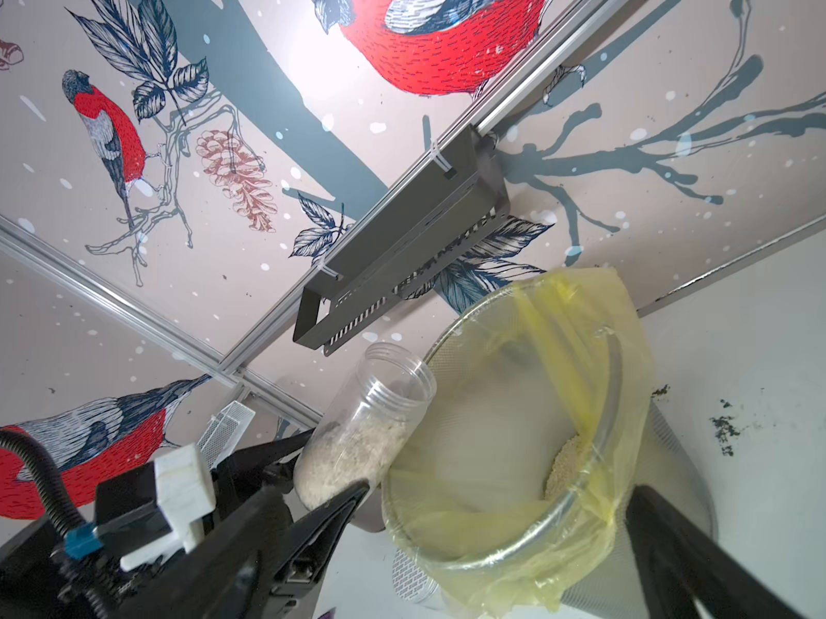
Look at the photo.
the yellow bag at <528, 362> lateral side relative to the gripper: right
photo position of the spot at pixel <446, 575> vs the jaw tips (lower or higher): lower
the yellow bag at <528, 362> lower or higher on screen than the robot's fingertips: higher
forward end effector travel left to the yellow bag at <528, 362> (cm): 30.7
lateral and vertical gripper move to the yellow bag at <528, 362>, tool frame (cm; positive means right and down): (9.1, 17.2)
